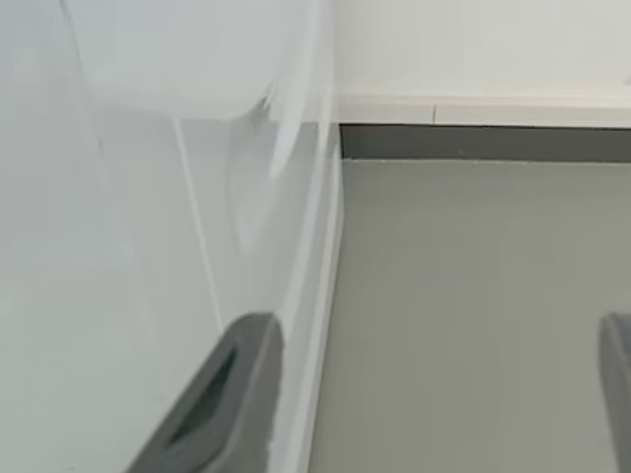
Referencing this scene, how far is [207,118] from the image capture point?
0.303m

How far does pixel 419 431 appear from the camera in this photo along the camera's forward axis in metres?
0.610

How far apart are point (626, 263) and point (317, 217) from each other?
0.328 metres

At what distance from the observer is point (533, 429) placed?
600 millimetres

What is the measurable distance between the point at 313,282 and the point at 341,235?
0.703 feet

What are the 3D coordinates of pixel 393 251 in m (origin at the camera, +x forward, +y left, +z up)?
(0.782, -0.077, -0.015)

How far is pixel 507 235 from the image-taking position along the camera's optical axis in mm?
789

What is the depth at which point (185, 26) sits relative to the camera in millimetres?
276

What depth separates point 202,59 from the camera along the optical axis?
29.6cm

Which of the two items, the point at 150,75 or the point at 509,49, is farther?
the point at 509,49

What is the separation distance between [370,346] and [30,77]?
523 mm

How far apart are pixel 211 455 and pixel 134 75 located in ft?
0.526

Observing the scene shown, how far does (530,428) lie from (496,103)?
37.7 cm

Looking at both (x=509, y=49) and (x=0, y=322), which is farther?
(x=509, y=49)

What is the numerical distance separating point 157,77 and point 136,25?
0.071ft

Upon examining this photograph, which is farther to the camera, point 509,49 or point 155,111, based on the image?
point 509,49

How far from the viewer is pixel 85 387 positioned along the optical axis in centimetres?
26.2

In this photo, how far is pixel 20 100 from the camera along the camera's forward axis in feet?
0.646

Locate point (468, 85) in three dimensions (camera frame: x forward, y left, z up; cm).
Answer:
(84.7, -16.2, 16.0)

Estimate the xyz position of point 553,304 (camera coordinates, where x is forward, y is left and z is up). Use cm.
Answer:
(70.9, -21.7, -6.1)

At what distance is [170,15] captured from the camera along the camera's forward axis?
0.859 ft
